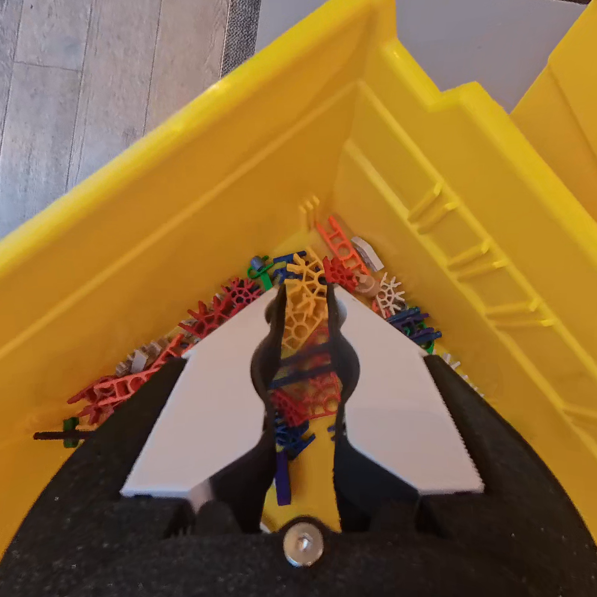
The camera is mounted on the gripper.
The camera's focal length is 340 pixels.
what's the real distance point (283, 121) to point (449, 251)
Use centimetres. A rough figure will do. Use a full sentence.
The distance of point (283, 121) from point (449, 251) is about 7 cm.
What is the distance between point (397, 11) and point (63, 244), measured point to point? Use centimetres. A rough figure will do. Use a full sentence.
The estimated distance from point (63, 244) to point (397, 11) is 21 cm.
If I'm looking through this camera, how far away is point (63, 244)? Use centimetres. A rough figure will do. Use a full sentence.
From where the picture was taken, point (63, 244) is about 8 cm away.
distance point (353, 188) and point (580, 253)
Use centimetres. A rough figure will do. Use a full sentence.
The distance from point (353, 188) to point (580, 253) is 9 cm.
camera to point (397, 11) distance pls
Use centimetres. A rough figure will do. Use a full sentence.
The distance between the lens and point (397, 11) is 20 cm.
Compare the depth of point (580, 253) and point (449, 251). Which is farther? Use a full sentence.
Comparing point (580, 253) with point (449, 251), the object at greater depth is point (449, 251).
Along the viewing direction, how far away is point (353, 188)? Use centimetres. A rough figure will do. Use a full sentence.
Judging by eye, point (353, 188) is 15 cm from the camera.
